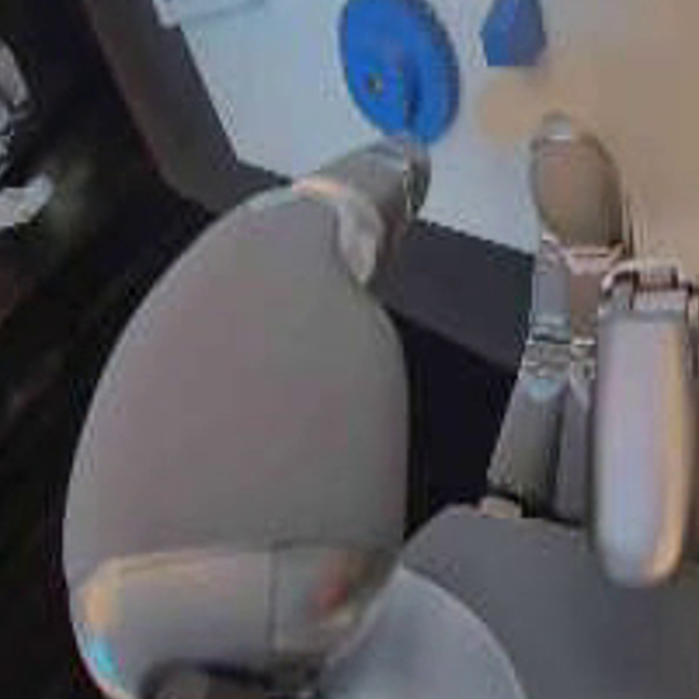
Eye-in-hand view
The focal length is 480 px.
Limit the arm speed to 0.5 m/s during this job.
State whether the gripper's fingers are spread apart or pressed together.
The gripper's fingers are spread apart.
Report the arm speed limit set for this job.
0.5 m/s
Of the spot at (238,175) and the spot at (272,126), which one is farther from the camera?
The spot at (238,175)
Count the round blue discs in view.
There is one round blue disc.
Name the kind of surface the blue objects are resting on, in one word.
Table
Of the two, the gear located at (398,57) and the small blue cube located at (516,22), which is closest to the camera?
The small blue cube
